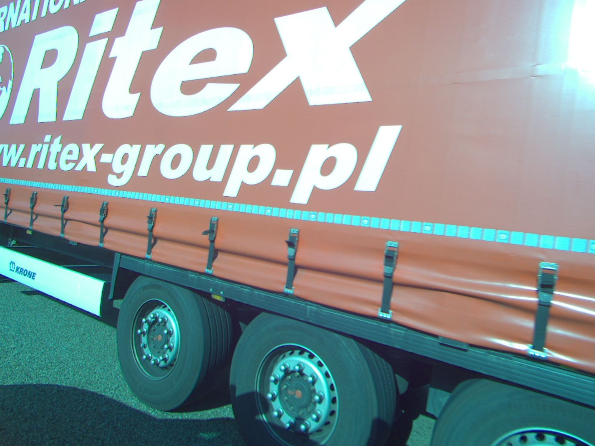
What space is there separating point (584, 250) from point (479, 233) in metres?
0.46

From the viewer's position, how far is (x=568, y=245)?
1.68 meters

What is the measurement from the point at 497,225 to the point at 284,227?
1348 mm

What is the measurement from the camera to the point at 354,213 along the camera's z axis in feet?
7.96

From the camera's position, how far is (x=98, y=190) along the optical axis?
3.27m

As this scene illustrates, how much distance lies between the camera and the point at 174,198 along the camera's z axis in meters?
2.74

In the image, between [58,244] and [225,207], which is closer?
[225,207]

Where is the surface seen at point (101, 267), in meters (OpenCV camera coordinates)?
(-2.06, 0.46, 3.98)

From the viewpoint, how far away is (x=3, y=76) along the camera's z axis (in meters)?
4.64

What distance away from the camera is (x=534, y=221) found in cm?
178

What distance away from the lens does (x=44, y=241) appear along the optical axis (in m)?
5.04

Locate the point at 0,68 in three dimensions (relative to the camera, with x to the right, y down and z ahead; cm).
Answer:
(-360, -180, 470)

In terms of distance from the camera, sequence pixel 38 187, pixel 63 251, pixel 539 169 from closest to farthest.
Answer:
pixel 539 169 → pixel 38 187 → pixel 63 251

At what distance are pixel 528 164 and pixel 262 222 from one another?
67.4 inches

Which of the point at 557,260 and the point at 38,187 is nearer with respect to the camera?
the point at 557,260

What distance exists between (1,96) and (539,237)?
225 inches

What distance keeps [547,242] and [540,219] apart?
17 centimetres

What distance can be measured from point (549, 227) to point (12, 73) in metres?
5.54

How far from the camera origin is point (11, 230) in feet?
17.3

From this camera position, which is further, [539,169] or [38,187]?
[38,187]

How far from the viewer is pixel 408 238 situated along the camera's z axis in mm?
1955

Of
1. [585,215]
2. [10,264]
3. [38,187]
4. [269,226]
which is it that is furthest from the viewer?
[10,264]

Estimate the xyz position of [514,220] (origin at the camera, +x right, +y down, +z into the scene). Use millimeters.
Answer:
(1137, -11, 1869)
